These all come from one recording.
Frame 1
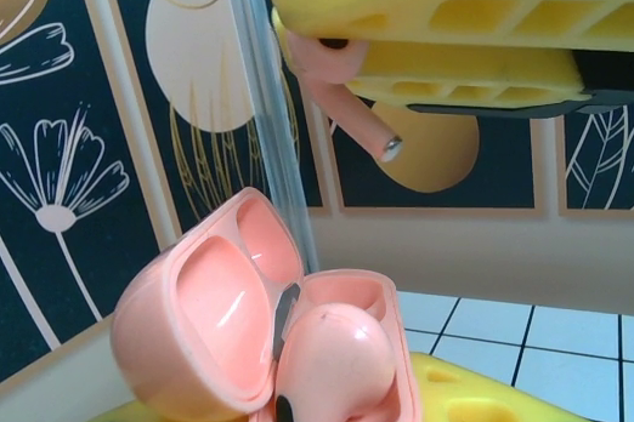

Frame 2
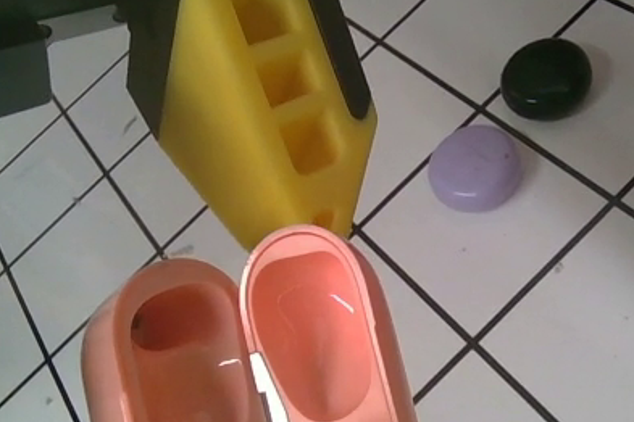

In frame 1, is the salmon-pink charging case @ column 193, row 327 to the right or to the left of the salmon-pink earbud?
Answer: left
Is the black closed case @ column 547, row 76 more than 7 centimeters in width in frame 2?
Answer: no
